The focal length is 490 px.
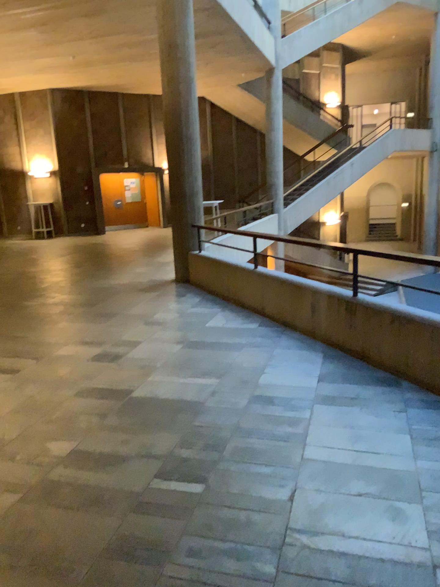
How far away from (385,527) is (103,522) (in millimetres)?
1289

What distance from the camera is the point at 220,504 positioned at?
7.81 feet

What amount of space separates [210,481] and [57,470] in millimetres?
879

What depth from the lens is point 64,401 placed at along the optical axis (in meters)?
3.62

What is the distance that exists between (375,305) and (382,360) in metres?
0.45

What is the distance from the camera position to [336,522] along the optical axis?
2.21m

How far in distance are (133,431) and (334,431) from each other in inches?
50.3

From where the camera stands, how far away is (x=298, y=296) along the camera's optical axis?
16.4 ft

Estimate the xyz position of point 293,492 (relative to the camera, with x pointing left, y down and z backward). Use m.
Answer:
(-0.37, 1.03, -2.44)

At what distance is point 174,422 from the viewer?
3244 mm

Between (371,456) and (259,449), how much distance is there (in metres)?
0.63

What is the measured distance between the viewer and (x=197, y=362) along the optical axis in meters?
4.33

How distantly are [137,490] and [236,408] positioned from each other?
3.47 feet

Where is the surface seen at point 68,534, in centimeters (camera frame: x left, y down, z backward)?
(69, 113, -222)

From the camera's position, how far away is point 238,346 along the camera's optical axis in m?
4.71

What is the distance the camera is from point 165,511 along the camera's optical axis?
235cm

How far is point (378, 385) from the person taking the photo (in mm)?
3654

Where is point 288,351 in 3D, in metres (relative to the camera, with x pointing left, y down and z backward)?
(-0.65, 0.59, -4.50)
